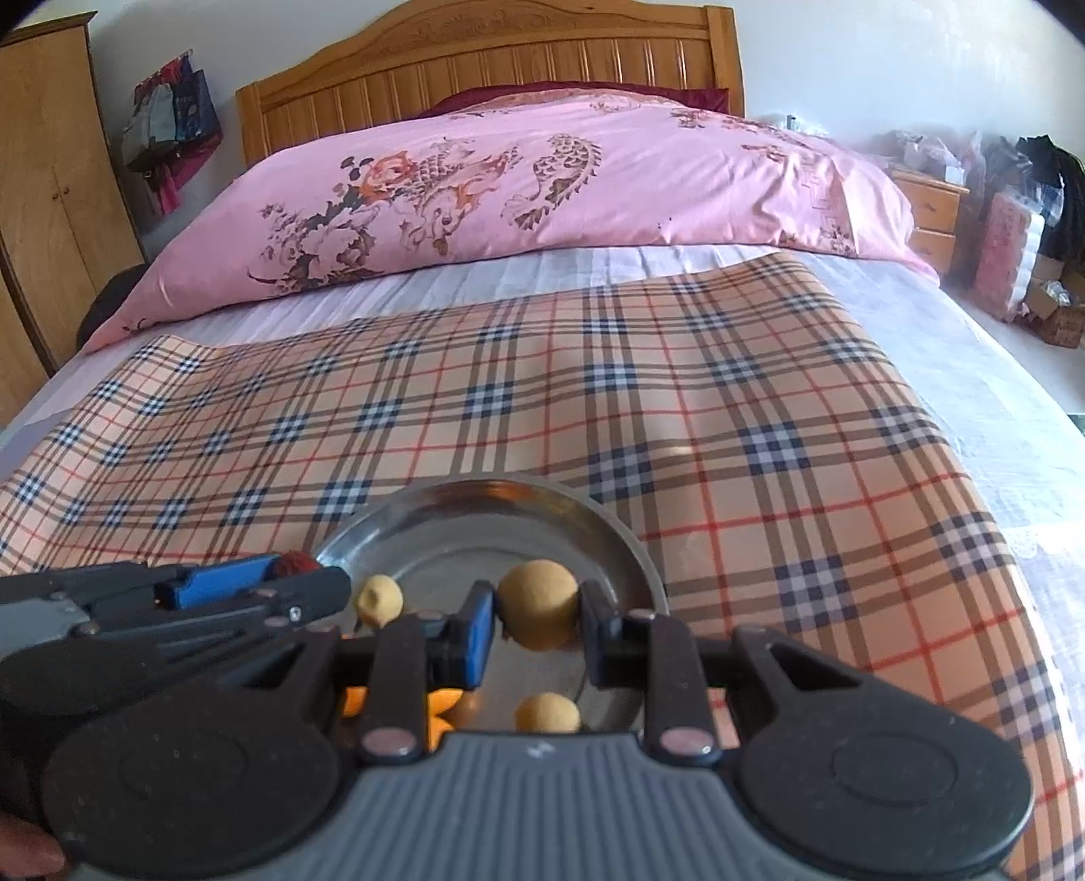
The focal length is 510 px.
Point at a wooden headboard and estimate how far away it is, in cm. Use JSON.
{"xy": [427, 50], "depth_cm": 132.5}
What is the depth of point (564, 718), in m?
0.204
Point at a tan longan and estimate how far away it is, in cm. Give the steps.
Position in the image: (536, 594)
Edges: (537, 560), (537, 650)
Size in pixels = 650 − 560 = 90 px
Physical size ≈ 2.4 cm
Distance from the camera = focal length × physical size ÷ size in pixels = 510 × 2.4 ÷ 90 = 13.6 cm
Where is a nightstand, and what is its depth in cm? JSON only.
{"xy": [936, 200], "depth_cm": 124.7}
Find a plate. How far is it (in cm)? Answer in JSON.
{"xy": [446, 533], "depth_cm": 30.6}
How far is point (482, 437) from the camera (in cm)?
37.7
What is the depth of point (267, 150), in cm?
153.3
